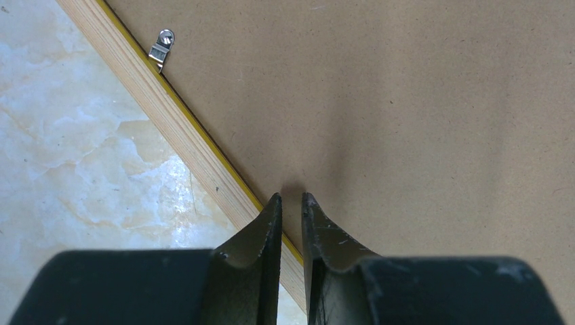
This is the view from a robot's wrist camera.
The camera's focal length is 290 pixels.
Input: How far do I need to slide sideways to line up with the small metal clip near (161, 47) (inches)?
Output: 2.6 to the left
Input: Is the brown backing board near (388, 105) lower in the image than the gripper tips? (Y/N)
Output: N
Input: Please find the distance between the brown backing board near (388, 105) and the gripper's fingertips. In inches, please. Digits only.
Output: 2.7
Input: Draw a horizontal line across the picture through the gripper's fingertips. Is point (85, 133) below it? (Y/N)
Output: N
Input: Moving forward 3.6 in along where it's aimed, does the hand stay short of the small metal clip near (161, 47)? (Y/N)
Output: N
